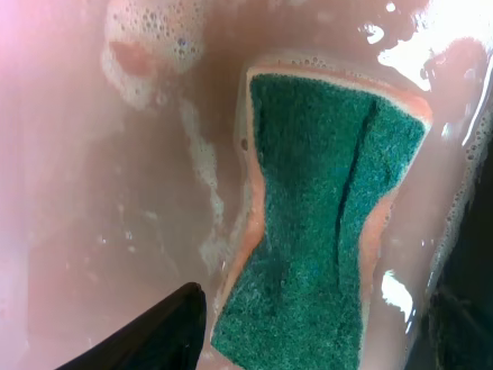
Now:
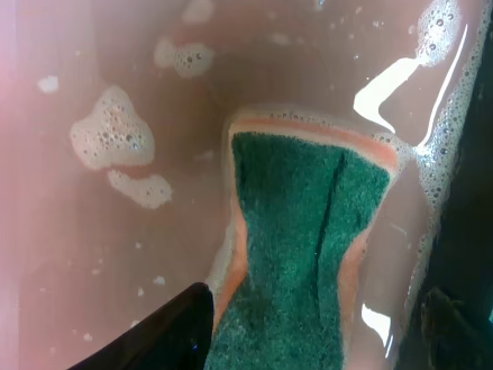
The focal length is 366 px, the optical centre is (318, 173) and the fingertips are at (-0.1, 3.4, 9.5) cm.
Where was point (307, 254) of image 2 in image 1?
[330, 213]
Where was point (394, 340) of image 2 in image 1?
[416, 313]
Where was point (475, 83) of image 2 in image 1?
out of view
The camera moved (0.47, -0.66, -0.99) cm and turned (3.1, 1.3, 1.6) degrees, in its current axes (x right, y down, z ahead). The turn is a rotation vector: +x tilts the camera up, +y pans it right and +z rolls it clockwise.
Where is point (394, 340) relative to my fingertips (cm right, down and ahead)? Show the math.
Match in image 1: (416, 313)
Lens distortion: small
With the camera's turn undone = (416, 313) rotated by (-3.1, -1.3, -1.6) degrees = (413, 333)
Shift in x = 413 − 394 = 19 px
Pixels from centre = 413 − 318 = 95 px
Depth = (focal length × move right − pixels from centre × move ahead) / shift = (366 × 0.47 − 95 × (-0.99)) / 19 = (172.02 − (-94.05)) / 19 = 266.07 / 19 = 14.0 cm
Right of the camera = (x − centre x) × depth / focal length = (394 − 318) × 14.0 / 366 = 2.9 cm
Down from the camera = (y − centre y) × depth / focal length = (340 − 173) × 14.0 / 366 = 6.4 cm
Offset = (right, down, depth) − fingertips = (2.9, 6.4, 14.0) − (-0.1, 3.4, 9.5) = (3.0, 3.0, 4.5) cm
Between the fingers? no
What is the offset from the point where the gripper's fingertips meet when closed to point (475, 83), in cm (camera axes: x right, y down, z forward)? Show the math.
Match in image 1: out of view, so can't triangulate
Depth by eye ≈ 12.3 cm
Right of the camera = (x − centre x) × depth / focal length = (475 − 318) × 12.3 / 366 = 5.3 cm
Down from the camera = (y − centre y) × depth / focal length = (83 − 173) × 12.3 / 366 = -3.0 cm
Offset = (right, down, depth) − fingertips = (5.3, -3.0, 12.3) − (-0.1, 3.4, 9.5) = (5.4, -6.4, 2.8) cm
Between the fingers? no
